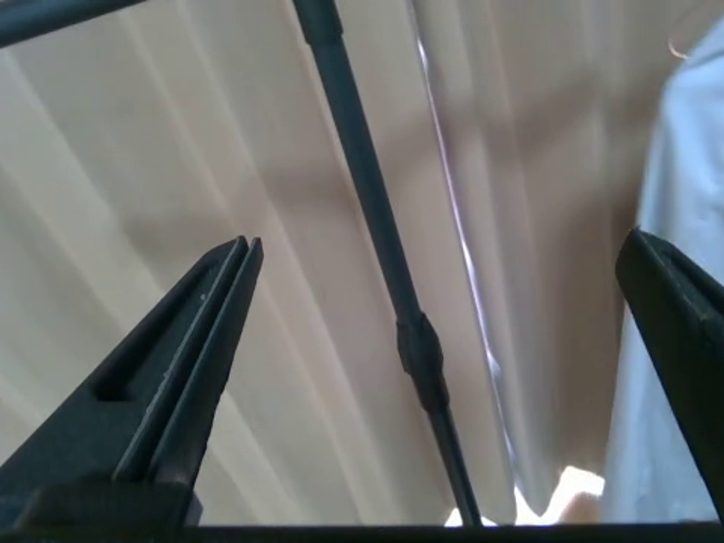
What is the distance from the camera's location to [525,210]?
57.0 centimetres

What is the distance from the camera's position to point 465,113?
490mm

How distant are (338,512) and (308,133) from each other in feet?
2.038

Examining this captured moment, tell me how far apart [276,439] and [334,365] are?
149 millimetres

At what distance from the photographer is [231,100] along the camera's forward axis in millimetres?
456

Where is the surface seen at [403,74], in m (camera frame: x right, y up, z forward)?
(0.039, 0.185, 0.462)

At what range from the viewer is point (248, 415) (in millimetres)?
662

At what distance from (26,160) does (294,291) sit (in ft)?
0.897

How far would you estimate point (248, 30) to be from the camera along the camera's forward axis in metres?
0.435

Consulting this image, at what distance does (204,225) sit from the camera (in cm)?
51.1

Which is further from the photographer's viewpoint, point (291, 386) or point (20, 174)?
point (291, 386)

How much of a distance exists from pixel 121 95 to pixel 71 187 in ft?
0.332

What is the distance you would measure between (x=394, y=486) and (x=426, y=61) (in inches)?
25.73

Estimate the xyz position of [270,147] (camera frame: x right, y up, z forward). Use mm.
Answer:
(-88, 121, 487)

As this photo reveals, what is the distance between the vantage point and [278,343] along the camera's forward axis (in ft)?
1.999

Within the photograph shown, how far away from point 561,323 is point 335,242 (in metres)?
0.341

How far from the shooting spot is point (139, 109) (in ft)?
1.461

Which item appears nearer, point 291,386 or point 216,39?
point 216,39

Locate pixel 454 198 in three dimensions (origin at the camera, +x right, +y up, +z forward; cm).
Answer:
(10.2, 8.0, 53.5)

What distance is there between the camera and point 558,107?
50.8cm

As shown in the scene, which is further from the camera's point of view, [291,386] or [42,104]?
[291,386]
